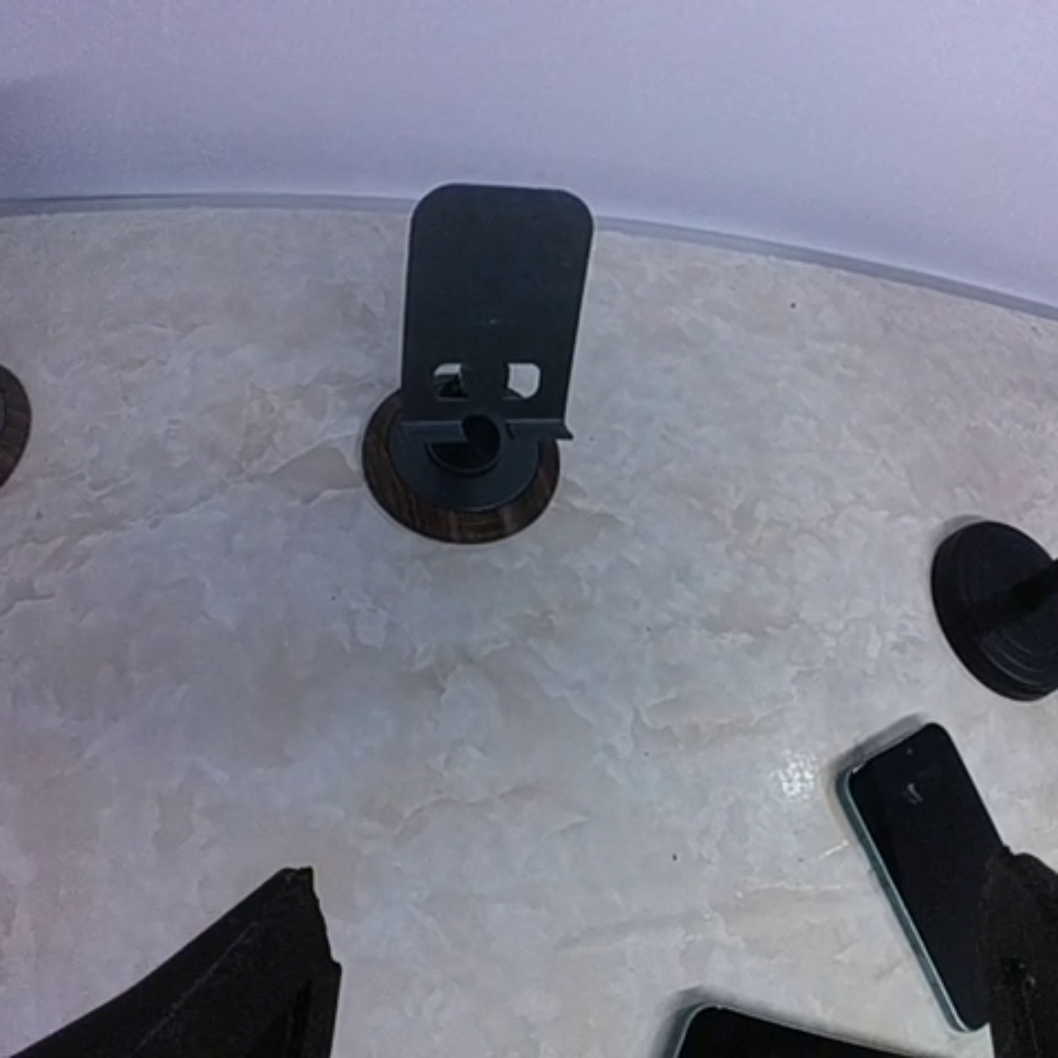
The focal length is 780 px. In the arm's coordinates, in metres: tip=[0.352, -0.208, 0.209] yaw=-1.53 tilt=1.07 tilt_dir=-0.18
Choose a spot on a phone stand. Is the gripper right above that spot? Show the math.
Phone stand: at (470, 490)
Going straight down, the gripper lands at: (463, 950)
Offset right in the picture ≈ -0.013 m
Offset up in the picture ≈ 0.193 m
Picture right, in the arm's axes = (cos(yaw), sin(yaw)) = (cos(-1.53), sin(-1.53)) = (0.041, -0.999)
Picture up, in the arm's axes = (-sin(yaw), cos(yaw)) = (0.999, 0.041)
Move = offset right · picture right + offset up · picture up = -0.013 · (0.041, -0.999) + 0.193 · (0.999, 0.041) = (0.192, 0.021) m
Goal = tip + move = (0.352, -0.208) + (0.192, 0.021) = (0.544, -0.187) m
Distance to move = √(0.192² + 0.021²) = 0.193 m
Lined up (within 0.02 m)? 0.193 ≥ 0.02, so no
